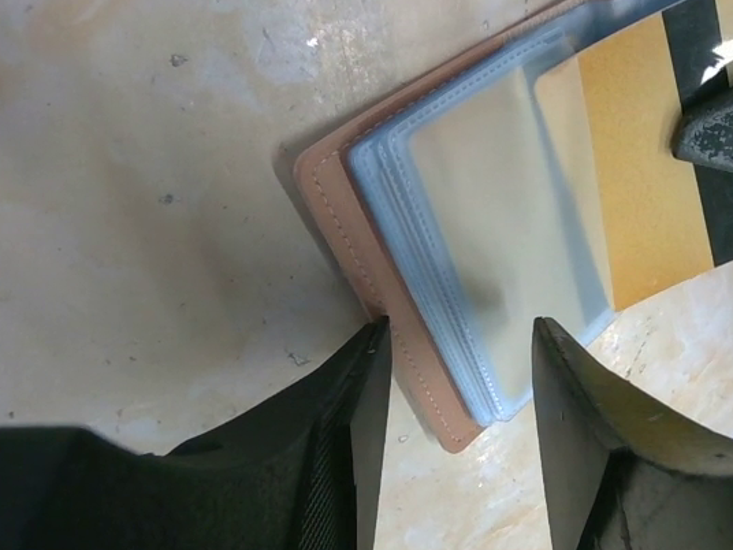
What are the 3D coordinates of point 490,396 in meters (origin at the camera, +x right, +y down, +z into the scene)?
(0.035, 0.034, 0.166)

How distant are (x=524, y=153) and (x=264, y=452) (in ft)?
0.325

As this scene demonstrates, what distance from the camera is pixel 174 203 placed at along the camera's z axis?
0.122m

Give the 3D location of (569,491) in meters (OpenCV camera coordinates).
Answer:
(0.032, 0.034, 0.089)

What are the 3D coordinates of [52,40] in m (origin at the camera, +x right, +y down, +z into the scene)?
(-0.051, -0.039, 0.104)

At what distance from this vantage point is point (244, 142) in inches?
4.82

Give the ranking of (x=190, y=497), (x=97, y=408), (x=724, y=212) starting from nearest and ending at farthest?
1. (x=190, y=497)
2. (x=97, y=408)
3. (x=724, y=212)

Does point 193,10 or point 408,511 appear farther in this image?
point 408,511

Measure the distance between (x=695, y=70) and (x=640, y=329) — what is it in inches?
3.95

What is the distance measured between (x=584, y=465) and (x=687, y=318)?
0.167 metres

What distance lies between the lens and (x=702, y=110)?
13.8 cm

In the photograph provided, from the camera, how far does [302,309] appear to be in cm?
14.3

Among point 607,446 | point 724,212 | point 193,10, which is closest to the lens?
point 607,446

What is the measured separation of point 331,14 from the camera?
11.9 centimetres

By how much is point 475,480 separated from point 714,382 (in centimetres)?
12.9

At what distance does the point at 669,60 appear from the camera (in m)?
0.137

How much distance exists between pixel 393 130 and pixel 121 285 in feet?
0.207

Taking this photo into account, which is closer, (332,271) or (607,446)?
(607,446)

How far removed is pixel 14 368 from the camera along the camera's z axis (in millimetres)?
123

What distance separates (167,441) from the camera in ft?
0.469

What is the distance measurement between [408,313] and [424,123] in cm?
4.8

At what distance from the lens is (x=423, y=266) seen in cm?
14.3

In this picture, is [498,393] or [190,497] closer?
[190,497]
